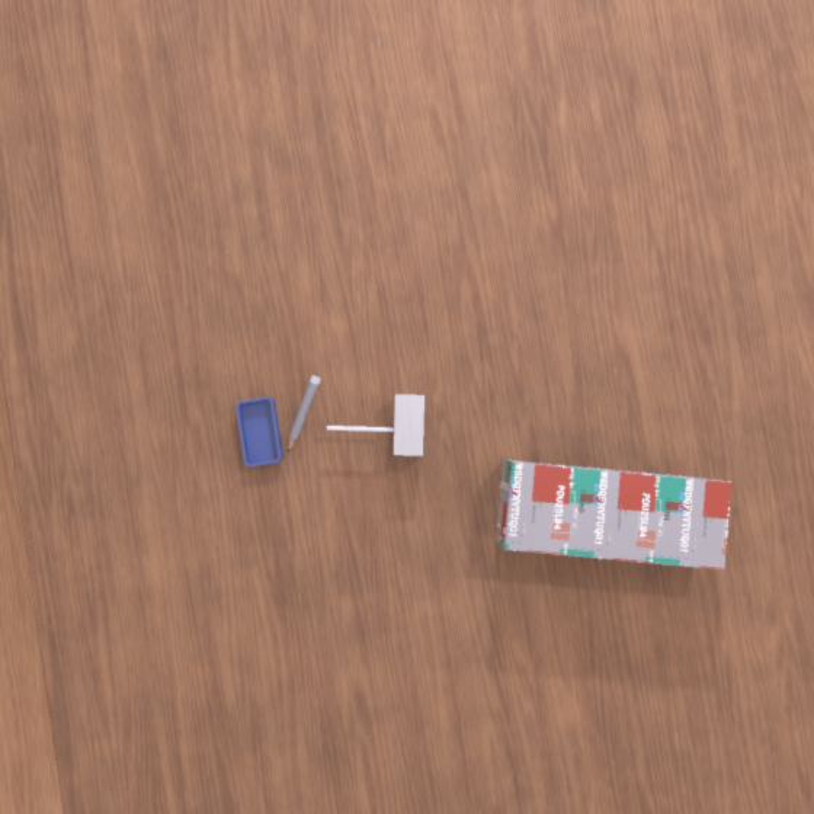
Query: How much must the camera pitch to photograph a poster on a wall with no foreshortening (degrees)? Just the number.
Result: 88
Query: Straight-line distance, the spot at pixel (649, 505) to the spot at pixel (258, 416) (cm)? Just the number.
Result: 40.7
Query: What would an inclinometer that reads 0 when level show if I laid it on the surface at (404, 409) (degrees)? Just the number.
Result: 0
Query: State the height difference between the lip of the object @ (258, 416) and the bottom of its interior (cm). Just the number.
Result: 1.3
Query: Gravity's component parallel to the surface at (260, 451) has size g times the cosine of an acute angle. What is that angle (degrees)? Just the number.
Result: 90
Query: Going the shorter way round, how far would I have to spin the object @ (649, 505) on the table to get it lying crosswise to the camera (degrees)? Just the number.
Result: 5
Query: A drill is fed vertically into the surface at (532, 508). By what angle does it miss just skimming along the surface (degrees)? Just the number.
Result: 90
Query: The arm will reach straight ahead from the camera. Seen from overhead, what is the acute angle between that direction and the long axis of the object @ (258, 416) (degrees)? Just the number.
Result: 7
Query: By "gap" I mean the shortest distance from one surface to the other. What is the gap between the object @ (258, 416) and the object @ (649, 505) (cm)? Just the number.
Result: 23.1
